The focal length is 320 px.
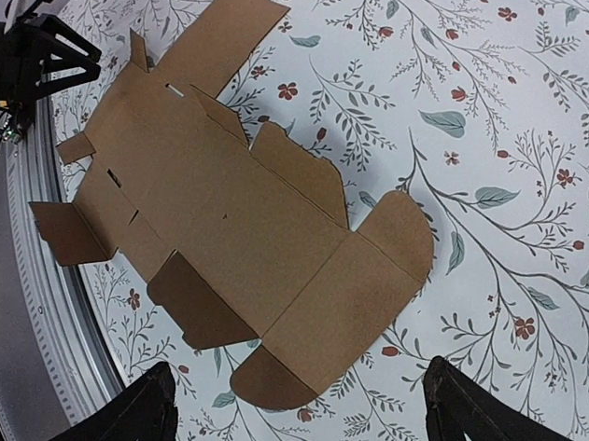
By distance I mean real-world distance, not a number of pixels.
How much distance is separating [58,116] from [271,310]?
15.98 inches

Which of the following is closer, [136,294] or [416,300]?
[416,300]

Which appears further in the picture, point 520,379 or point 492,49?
point 492,49

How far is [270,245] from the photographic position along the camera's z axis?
0.225 metres

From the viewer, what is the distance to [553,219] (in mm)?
164

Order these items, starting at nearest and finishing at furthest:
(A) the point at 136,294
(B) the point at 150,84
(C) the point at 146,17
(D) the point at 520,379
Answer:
(D) the point at 520,379, (A) the point at 136,294, (B) the point at 150,84, (C) the point at 146,17

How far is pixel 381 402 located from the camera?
18.8 centimetres

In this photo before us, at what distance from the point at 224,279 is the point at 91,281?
17.3 cm

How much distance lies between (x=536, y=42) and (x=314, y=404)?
327 millimetres

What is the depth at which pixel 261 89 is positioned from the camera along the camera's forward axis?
9.56 inches

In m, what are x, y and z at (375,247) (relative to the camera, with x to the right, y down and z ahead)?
(0.052, 0.018, 0.201)

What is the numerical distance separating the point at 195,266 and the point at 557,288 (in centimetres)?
26.7

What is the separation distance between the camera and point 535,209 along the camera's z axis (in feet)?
0.556

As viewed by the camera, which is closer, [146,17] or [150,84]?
[150,84]

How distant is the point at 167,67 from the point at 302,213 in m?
0.212

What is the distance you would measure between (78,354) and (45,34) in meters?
0.337

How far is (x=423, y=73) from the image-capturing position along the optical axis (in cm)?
20.3

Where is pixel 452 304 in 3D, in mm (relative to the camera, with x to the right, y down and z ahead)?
(101, 54, 182)

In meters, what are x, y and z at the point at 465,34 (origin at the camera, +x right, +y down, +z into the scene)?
(0.133, -0.145, 0.194)

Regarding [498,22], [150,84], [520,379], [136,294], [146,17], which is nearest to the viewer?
[520,379]

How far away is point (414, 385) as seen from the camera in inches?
7.20

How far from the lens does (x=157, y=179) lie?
26.4 cm

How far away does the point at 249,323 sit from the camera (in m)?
0.223
